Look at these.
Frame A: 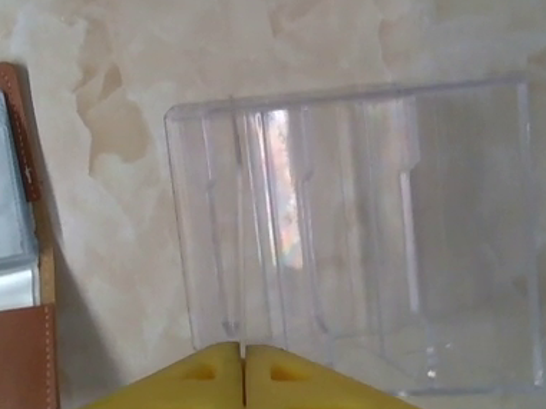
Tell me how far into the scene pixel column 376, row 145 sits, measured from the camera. Roughly 23.6 centimetres.
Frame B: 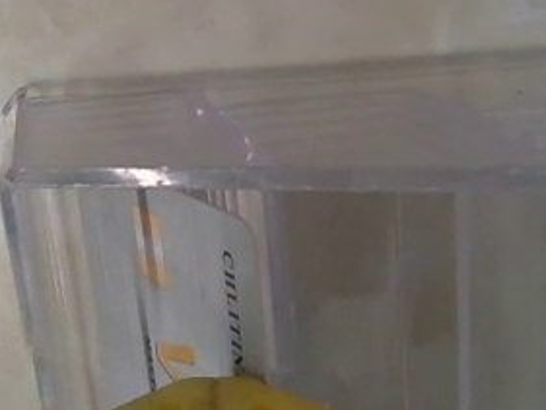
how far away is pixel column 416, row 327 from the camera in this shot Roughly 14.3 centimetres.
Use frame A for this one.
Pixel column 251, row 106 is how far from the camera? Roughly 23.0 centimetres.
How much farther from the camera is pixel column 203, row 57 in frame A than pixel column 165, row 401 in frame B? 14.0 centimetres.
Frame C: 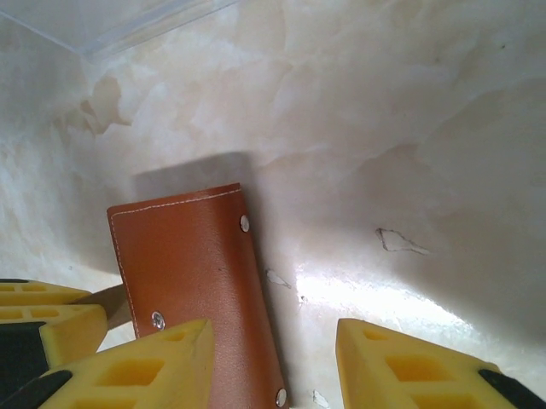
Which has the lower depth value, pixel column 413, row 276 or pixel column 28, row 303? Pixel column 413, row 276.
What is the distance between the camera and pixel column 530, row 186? Roughly 8.5 centimetres.
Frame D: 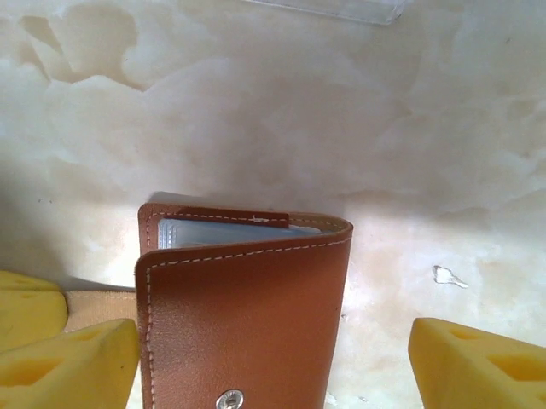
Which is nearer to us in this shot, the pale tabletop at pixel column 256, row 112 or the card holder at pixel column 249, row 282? The card holder.
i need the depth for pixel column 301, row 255 Roughly 10.5 centimetres.
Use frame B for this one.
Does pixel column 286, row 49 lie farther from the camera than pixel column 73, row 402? No.
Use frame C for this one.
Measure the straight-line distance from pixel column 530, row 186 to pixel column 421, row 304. Roughly 4.6 centimetres.
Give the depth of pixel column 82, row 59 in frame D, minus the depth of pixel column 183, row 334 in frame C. 3.7 centimetres.
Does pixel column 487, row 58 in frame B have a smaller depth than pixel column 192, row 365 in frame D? No.
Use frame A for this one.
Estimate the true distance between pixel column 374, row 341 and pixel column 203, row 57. Roughly 14.1 centimetres.
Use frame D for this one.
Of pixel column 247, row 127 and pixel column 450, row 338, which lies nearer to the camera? Pixel column 450, row 338.
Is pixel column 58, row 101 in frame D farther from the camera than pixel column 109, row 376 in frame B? No.
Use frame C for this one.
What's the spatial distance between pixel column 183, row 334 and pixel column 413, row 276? Roughly 7.1 centimetres.
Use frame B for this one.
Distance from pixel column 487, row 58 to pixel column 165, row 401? Roughly 7.7 centimetres.
